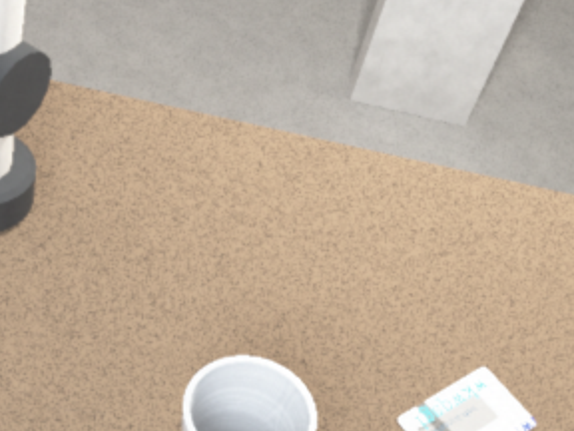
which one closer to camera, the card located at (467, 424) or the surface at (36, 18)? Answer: The card located at (467, 424).
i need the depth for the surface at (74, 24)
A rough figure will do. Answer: About 213 centimetres.
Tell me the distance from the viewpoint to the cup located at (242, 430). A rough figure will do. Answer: About 60 centimetres.
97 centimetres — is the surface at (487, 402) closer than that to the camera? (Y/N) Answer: Y.
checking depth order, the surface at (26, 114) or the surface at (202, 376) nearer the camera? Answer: The surface at (202, 376).
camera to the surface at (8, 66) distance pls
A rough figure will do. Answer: About 60 centimetres.
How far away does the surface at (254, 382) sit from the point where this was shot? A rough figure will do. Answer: About 57 centimetres.
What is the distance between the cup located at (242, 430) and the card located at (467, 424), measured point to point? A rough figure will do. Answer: About 16 centimetres.
